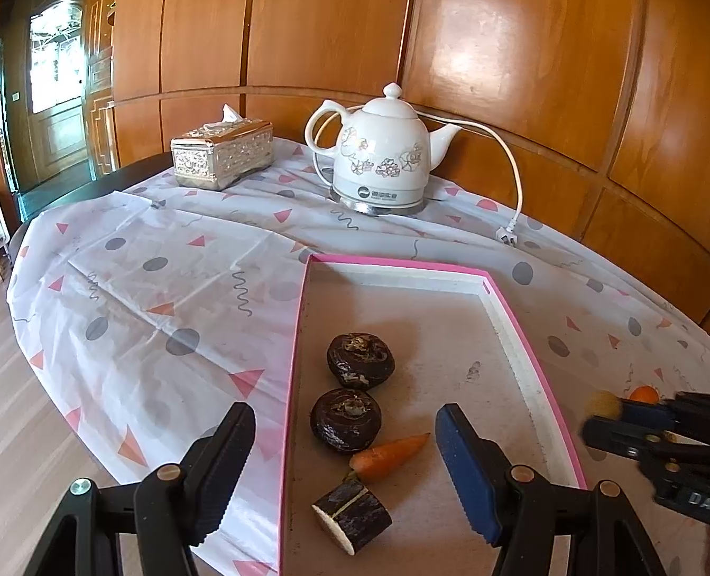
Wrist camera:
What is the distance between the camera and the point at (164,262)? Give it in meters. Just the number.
0.324
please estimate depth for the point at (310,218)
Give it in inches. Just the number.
16.7
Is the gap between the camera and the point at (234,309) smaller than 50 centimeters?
Yes.
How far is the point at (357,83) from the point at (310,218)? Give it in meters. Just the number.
0.324
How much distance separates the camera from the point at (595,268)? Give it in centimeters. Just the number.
43.9
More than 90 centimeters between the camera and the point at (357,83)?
No.
